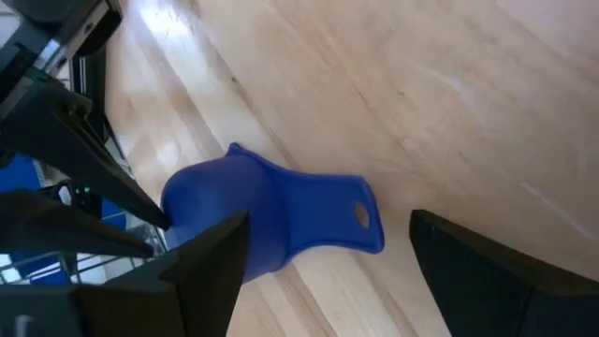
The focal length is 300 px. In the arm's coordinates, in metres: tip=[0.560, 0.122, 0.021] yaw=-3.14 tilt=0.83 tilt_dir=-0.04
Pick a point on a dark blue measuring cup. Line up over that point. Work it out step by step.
Dark blue measuring cup: at (302, 205)
Where the gripper would land: (351, 212)
Offset right in the image ≈ -0.027 m
Offset up in the image ≈ -0.007 m (as if seen from straight overhead; perspective puts the point's pixel above the landing spot)
Image right, in the arm's axes = (cos(yaw), sin(yaw)) = (cos(-3.14), sin(-3.14)) = (-1.000, -0.002)
Image up, in the arm's axes = (-sin(yaw), cos(yaw)) = (0.002, -1.000)
Move = offset right × image right + offset up × image up = -0.027 × (-1.000, -0.002) + (-0.007) × (0.002, -1.000) = (0.027, 0.007) m
Target = tip + move = (0.560, 0.122) + (0.027, 0.007) = (0.587, 0.129) m
Length of the move = √(0.027² + 0.007²) = 0.028 m
Lined up to begin with (within 0.02 m)? 0.028 ≥ 0.02, so no
